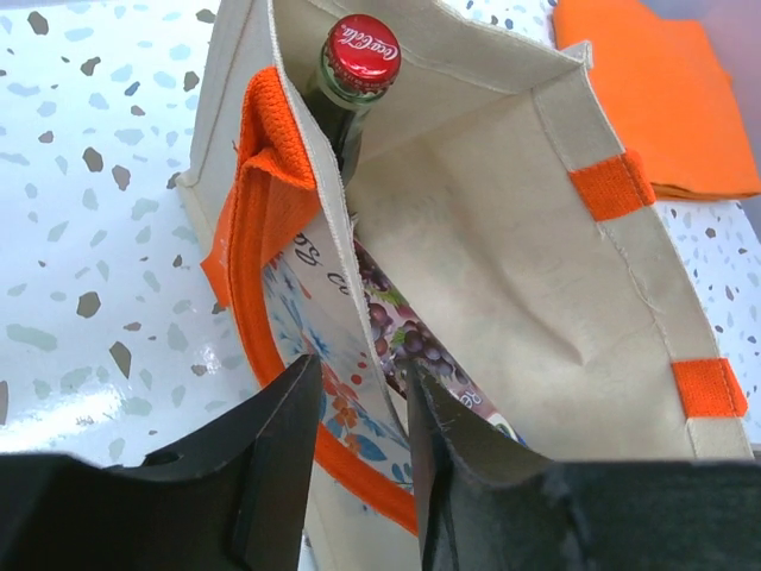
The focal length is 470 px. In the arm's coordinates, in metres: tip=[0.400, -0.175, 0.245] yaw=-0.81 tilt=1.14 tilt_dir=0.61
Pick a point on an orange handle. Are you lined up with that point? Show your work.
Orange handle: pixel (256, 227)
Where the gripper would land, going straight down: (357, 367)
Gap right in the image ≈ -0.037 m
Gap up in the image ≈ 0.047 m
Image right, in the arm's axes = (cos(yaw), sin(yaw)) = (cos(-0.81), sin(-0.81)) = (0.689, -0.724)
Image up, in the arm's axes = (-sin(yaw), cos(yaw)) = (0.724, 0.689)
Move = gap right × image right + gap up × image up = -0.037 × (0.689, -0.724) + 0.047 × (0.724, 0.689) = (0.009, 0.059) m
Target = tip + move = (0.400, -0.175) + (0.009, 0.059) = (0.409, -0.116) m
Distance to move = √(0.009² + 0.059²) = 0.060 m
Lined up (within 0.02 m)? 0.060 ≥ 0.02, so no
